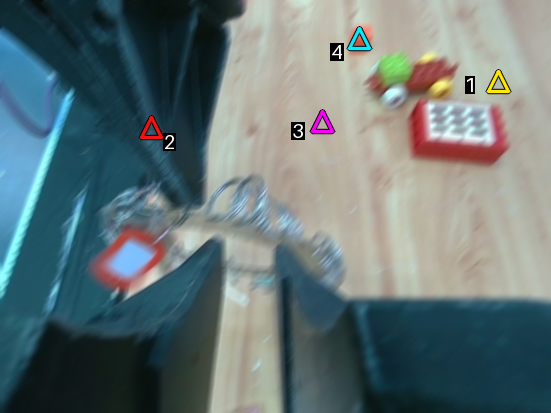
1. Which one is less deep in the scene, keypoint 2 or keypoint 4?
keypoint 2
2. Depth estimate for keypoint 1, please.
516 mm
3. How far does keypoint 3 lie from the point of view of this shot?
479 mm
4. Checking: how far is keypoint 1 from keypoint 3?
257 mm
